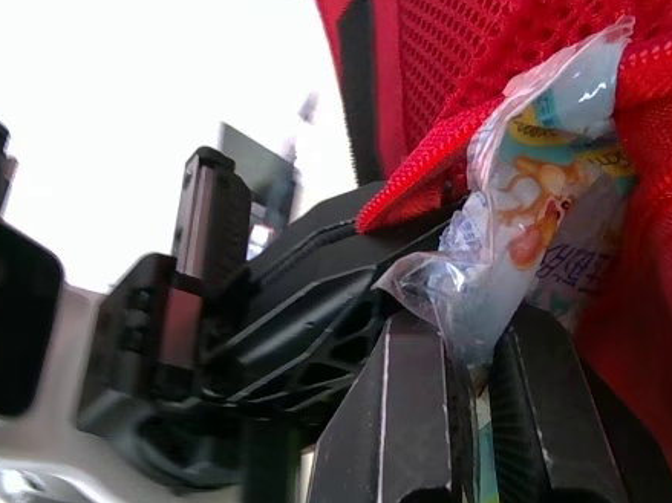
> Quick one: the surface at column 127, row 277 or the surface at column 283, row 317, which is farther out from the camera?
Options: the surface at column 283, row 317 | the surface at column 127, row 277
the surface at column 127, row 277
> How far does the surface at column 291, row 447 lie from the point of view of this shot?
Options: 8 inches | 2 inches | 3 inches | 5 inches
5 inches
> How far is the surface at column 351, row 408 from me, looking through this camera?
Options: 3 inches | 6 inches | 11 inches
3 inches
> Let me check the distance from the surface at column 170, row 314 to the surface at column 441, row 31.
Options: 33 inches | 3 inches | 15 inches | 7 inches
3 inches
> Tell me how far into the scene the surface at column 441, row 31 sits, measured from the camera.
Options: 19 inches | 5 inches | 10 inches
5 inches
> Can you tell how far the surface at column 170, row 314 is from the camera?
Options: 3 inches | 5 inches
5 inches
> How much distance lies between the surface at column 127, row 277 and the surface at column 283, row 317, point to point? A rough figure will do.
2 inches
